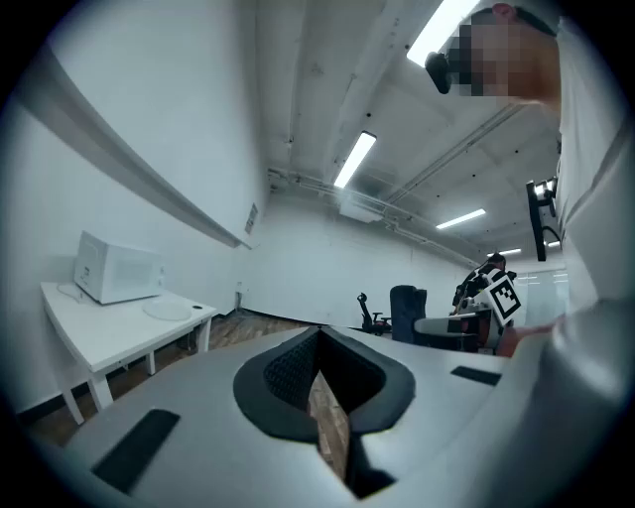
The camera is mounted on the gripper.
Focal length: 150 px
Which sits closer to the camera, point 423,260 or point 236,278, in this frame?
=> Looking at point 423,260 and point 236,278, what sits nearer the lens is point 236,278.
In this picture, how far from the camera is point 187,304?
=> From the lens, point 187,304 is about 73cm away.
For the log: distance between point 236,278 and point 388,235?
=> Measured point to point, point 236,278 and point 388,235 are 408cm apart.
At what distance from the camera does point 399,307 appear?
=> In camera coordinates, point 399,307 has a depth of 23cm.
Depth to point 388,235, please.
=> The depth of point 388,235 is 411cm.
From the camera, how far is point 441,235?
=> The distance from the camera to point 441,235 comes out to 428cm.
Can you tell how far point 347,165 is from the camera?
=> Point 347,165 lies at roughly 205cm from the camera.
